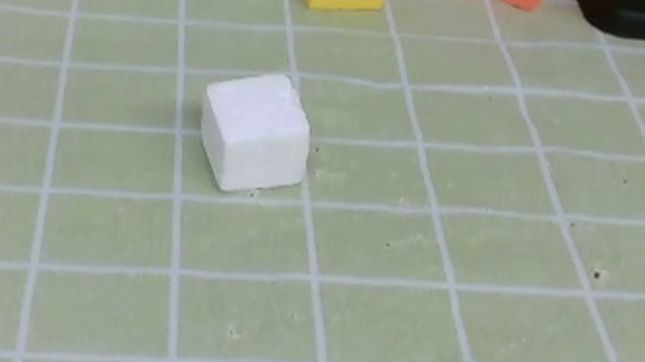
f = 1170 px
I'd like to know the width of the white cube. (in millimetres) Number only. 41
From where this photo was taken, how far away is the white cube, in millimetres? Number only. 440
